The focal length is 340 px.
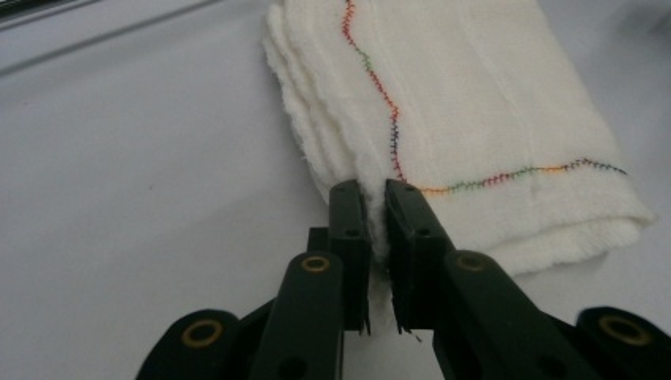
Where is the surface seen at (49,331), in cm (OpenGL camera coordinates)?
(-8.0, -4.0, -9.6)

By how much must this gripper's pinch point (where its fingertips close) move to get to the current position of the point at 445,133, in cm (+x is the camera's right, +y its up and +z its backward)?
(2.9, 2.7, -0.6)

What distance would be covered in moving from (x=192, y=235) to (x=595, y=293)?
16.1cm

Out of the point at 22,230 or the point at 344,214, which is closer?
the point at 344,214

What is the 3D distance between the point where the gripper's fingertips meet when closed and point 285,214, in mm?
30

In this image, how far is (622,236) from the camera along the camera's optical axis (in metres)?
0.120

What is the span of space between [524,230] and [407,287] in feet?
0.189

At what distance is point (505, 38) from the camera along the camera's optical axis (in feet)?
0.537

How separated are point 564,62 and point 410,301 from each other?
0.156m

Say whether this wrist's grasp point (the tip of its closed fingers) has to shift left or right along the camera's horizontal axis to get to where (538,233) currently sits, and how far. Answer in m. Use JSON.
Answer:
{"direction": "right", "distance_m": 0.059}

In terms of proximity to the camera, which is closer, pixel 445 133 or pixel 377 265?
pixel 377 265

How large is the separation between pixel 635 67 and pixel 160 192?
277 millimetres

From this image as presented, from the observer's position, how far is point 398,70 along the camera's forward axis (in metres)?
0.132

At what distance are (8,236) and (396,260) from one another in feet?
0.377

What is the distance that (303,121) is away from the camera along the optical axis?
115 mm

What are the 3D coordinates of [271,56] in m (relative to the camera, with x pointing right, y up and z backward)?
(-0.027, 0.055, -0.142)

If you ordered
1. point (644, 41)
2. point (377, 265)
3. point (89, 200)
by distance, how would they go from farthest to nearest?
point (644, 41) > point (89, 200) > point (377, 265)

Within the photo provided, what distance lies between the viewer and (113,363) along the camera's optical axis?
0.315 feet

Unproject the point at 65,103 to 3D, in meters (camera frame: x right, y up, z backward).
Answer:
(-0.098, 0.031, -0.123)

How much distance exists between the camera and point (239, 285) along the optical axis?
0.366 ft

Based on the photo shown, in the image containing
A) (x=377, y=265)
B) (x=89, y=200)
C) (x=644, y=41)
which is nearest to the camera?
(x=377, y=265)

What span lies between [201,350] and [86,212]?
3.31 inches

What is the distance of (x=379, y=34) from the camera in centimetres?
14.1

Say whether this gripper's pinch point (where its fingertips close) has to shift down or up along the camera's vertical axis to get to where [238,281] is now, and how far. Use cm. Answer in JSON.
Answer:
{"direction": "down", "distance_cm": 2.2}

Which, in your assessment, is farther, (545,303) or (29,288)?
(545,303)

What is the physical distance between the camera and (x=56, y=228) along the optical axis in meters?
0.106

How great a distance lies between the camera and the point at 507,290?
61 millimetres
